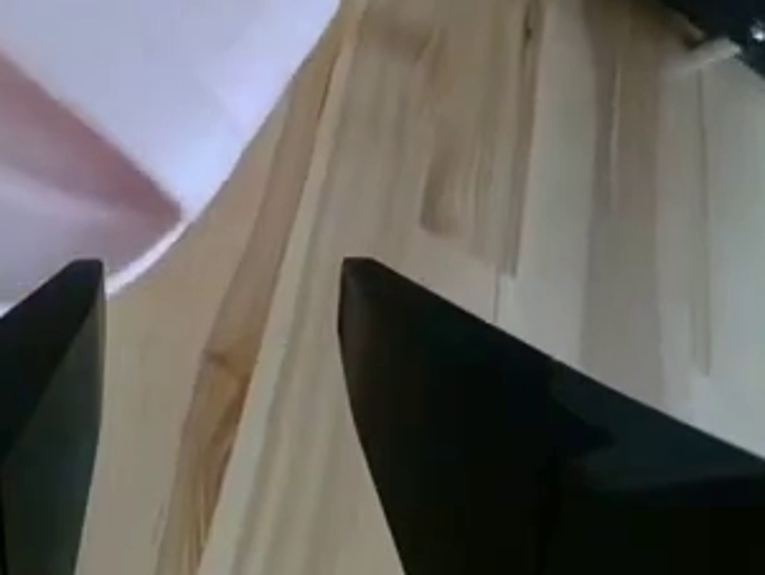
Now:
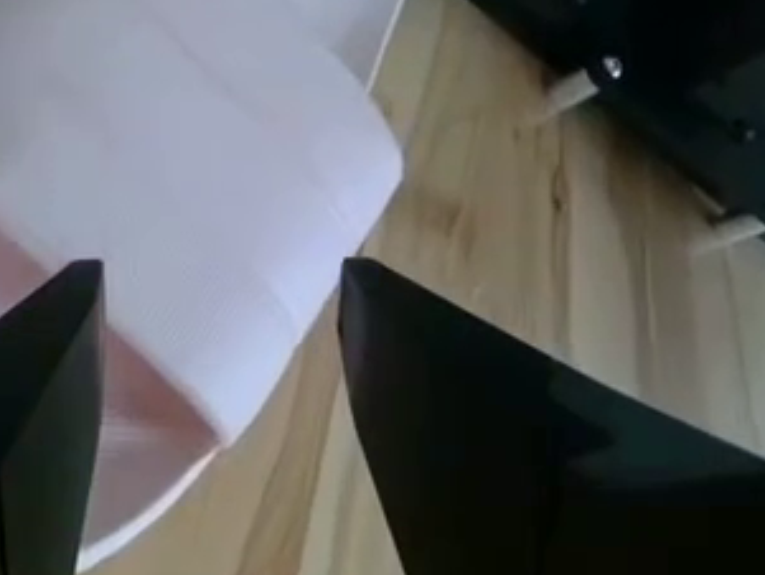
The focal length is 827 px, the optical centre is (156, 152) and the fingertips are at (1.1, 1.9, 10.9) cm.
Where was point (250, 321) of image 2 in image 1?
[206, 128]
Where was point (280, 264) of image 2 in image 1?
[232, 83]
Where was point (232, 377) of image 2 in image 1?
[192, 170]
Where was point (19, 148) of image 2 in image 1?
out of view
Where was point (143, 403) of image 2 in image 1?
[118, 187]
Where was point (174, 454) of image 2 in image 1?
[146, 229]
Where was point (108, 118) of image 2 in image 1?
out of view
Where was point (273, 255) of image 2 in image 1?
[226, 76]
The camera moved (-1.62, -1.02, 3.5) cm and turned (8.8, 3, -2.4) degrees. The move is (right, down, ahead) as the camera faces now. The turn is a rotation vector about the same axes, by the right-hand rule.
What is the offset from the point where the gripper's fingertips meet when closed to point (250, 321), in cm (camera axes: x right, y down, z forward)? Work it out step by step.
Same point in image 1: (206, 128)
Lens distortion: small
With the camera's turn undone = (206, 128) rotated by (-8.8, -3, 2.4) degrees = (161, 257)
Disparity in x = 161 − 250 = -89 px
Pixels from centre = 161 − 156 = 5 px
Depth = (focal length × move right − pixels from centre × move ahead) / disparity = (827 × (-1.62) − 5 × 3.5) / (-89) = (-1339.74 − 17.5) / (-89) = -1357.24 / (-89) = 15.2 cm
Right of the camera = (x − centre x) × depth / focal length = (250 − 156) × 15.2 / 827 = 1.7 cm
Down from the camera = (y − centre y) × depth / focal length = (321 − 152) × 15.2 / 827 = 3.1 cm
From the fingertips = (right, down, depth) − fingertips = (1.7, 3.1, 15.2) − (1.1, 1.9, 10.9) = (0.6, 1.2, 4.3) cm
Between the fingers? no
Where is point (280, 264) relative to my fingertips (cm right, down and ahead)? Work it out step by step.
Same point in image 1: (232, 83)
Lens distortion: small
With the camera's turn undone = (232, 83) rotated by (-8.8, -3, 2.4) degrees = (189, 213)
Disparity in x = 189 − 280 = -91 px
Pixels from centre = 189 − 156 = 33 px
Depth = (focal length × move right − pixels from centre × move ahead) / disparity = (827 × (-1.62) − 33 × 3.5) / (-91) = (-1339.74 − 115.5) / (-91) = -1455.24 / (-91) = 16.0 cm
Right of the camera = (x − centre x) × depth / focal length = (280 − 156) × 16.0 / 827 = 2.4 cm
Down from the camera = (y − centre y) × depth / focal length = (264 − 152) × 16.0 / 827 = 2.2 cm
From the fingertips = (right, down, depth) − fingertips = (2.4, 2.2, 16.0) − (1.1, 1.9, 10.9) = (1.3, 0.3, 5.1) cm
Between the fingers? no
